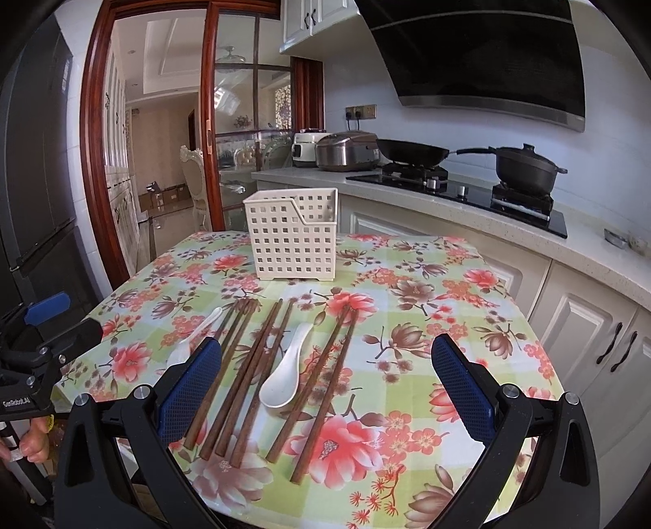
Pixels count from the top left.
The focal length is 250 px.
Straight-line distance, the floral-clothed table seen at x=427, y=285 to the spot at pixel x=304, y=193?
Answer: about 0.278 metres
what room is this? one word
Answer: Kitchen
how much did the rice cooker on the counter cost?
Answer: Can't tell from a photo.
How far does the spot at pixel x=304, y=193 lie from the point of view of this shot?
Answer: about 0.446 metres
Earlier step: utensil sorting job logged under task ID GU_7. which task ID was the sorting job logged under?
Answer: Task ID GU_7
Is the camera closer to the spot at pixel x=247, y=262 than to the spot at pixel x=488, y=320? True or false?
Answer: false
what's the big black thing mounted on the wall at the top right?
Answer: It's a black range hood.
